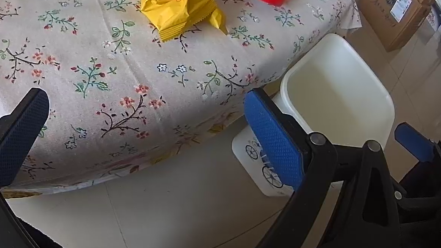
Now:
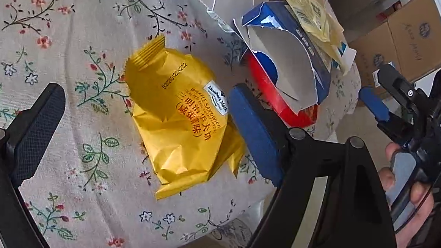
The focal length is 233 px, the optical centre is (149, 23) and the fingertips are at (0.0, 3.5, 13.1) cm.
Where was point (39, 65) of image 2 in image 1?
out of view
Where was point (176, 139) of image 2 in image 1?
[166, 6]
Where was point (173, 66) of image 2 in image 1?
out of view
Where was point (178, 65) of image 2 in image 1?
out of view
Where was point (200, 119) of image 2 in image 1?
out of view
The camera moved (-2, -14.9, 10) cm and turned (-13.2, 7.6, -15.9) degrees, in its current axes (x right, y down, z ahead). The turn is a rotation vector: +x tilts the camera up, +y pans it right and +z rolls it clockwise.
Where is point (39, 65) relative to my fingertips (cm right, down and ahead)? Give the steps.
Match in image 1: out of view, so can't triangulate
Depth ~ 15.4 cm
Right of the camera ~ -8.0 cm
Down from the camera ~ 3.0 cm
From the fingertips = (right, down, depth) - fingertips = (-8.0, 3.0, 15.4) - (0.0, 3.5, 13.1) = (-8.0, -0.5, 2.3) cm
Between the fingers? no
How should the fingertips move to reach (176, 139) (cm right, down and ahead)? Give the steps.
Match in image 1: (166, 6)
Lens distortion: large, but it has little effect on this depth
Corrected for the turn = (166, 6) rotated by (13.2, -7.6, 15.9) degrees = (147, -48)
Shift in y = -48 - 139 = -187 px
Pixels from centre = -48 - 23 = -71 px
Depth = (focal length * move down - pixels from centre * move ahead) / shift = (233 * (-14.9) - (-71) * 10) / (-187) = (-3471.7 - (-710)) / (-187) = -2761.7 / (-187) = 14.8 cm
Right of the camera ~ 1.9 cm
Down from the camera ~ 8.2 cm
From the fingertips = (right, down, depth) - fingertips = (1.9, 8.2, 14.8) - (0.0, 3.5, 13.1) = (1.9, 4.7, 1.7) cm
Between the fingers? no
